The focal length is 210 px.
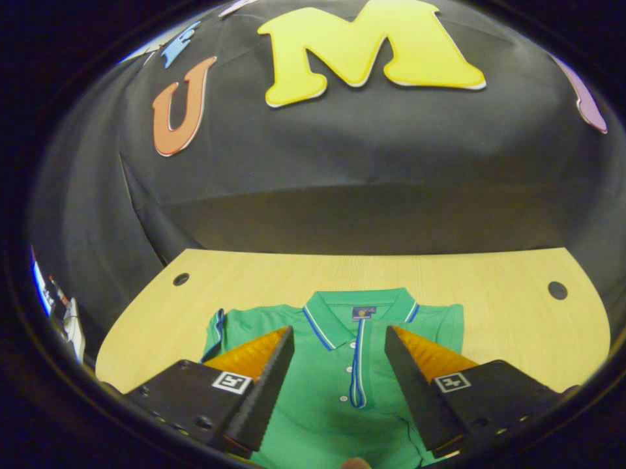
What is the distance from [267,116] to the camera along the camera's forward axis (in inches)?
11.63

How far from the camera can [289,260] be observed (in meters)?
0.471

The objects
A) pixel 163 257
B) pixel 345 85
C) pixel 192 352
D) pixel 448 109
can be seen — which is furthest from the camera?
pixel 163 257

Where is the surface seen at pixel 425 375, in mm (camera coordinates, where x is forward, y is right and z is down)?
(66, 50, 77)

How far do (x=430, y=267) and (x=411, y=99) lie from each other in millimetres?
336

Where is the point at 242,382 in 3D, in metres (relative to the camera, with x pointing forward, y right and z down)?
(0.064, -0.033, 0.071)

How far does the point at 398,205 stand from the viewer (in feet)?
1.030

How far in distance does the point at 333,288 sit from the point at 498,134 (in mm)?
401

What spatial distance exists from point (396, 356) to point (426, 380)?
4.7cm

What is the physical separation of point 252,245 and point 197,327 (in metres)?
0.264

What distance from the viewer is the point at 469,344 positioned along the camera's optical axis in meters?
0.185

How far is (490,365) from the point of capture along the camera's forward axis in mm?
49

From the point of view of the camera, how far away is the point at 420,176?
0.266 metres

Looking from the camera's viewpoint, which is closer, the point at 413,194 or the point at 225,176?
the point at 413,194

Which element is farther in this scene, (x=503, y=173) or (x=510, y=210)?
(x=510, y=210)

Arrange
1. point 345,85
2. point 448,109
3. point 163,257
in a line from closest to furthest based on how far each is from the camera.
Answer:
1. point 448,109
2. point 345,85
3. point 163,257

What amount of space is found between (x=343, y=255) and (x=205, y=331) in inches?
13.27

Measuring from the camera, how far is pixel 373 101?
227mm

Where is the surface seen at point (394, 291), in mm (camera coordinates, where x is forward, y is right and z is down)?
(312, 131, 107)

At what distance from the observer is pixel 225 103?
30.2cm

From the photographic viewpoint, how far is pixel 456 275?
311mm

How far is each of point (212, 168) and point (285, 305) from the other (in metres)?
0.347
